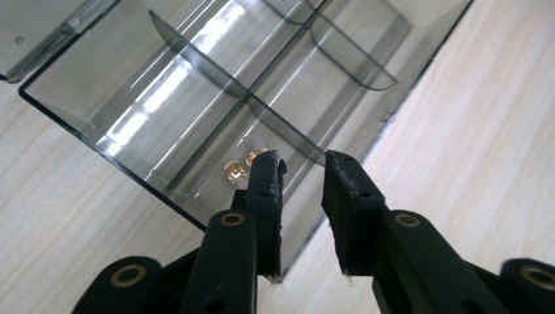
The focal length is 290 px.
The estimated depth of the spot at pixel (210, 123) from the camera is 16.0 centimeters.
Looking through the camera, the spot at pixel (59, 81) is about 14.4 centimeters away.
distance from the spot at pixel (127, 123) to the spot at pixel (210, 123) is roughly 4.3 centimeters
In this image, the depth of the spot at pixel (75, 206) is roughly 14.3 centimeters.
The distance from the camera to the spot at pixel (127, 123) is 15.0 centimeters.
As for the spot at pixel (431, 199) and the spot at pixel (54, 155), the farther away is the spot at pixel (431, 199).
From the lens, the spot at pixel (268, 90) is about 16.8 centimeters away.
